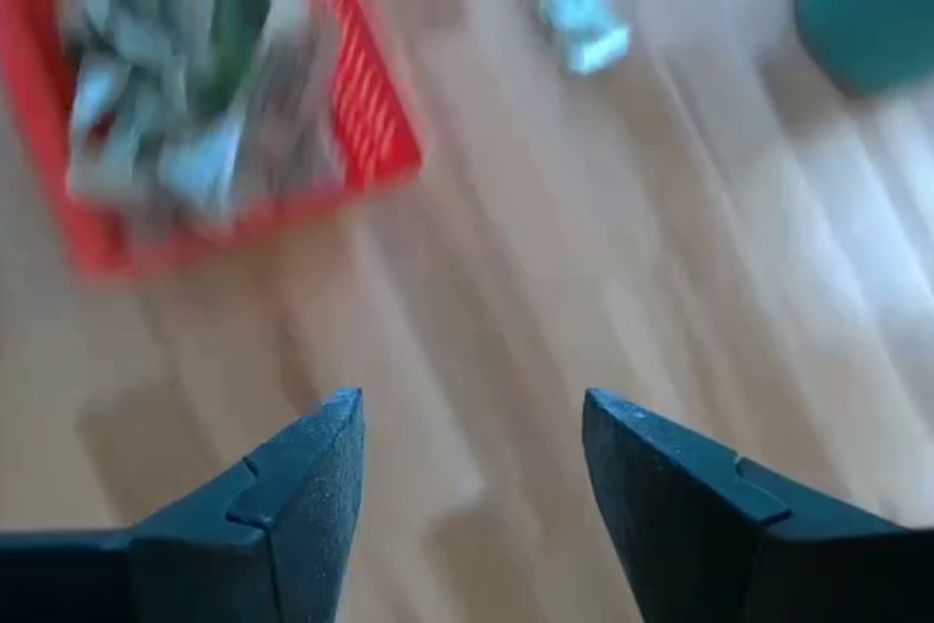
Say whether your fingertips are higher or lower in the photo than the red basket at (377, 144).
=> lower
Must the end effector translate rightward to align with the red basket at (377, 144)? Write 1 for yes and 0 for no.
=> 0
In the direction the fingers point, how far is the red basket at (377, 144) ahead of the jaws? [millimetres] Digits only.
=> 134
